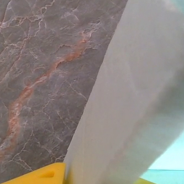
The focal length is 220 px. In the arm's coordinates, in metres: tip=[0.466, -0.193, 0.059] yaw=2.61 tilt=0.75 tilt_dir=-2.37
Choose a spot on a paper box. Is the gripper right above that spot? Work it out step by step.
Paper box: at (149, 98)
Going straight down, the gripper lands at: (61, 166)
Gap right in the picture ≈ -0.001 m
Gap up in the picture ≈ 0.019 m
Picture right, in the arm's axes = (cos(yaw), sin(yaw)) = (cos(2.61), sin(2.61)) = (-0.862, 0.507)
Picture up, in the arm's axes = (-sin(yaw), cos(yaw)) = (-0.507, -0.862)
Move = gap right × picture right + gap up × picture up = -0.001 × (-0.862, 0.507) + 0.019 × (-0.507, -0.862) = (-0.009, -0.017) m
Target = tip + move = (0.466, -0.193) + (-0.009, -0.017) = (0.457, -0.210) m
Length of the move = √((-0.009)² + (-0.017)²) = 0.019 m
Lined up (within 0.02 m)? 0.019 < 0.02, so yes
